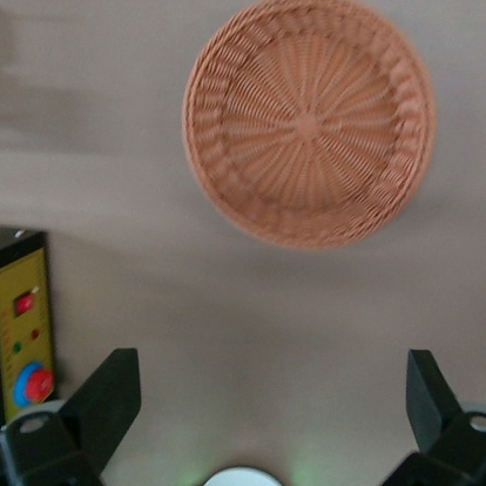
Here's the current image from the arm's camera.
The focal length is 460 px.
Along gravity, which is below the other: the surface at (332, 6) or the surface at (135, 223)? surface at (135, 223)
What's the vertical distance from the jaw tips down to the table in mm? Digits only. 445
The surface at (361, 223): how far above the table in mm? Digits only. 48
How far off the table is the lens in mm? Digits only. 591
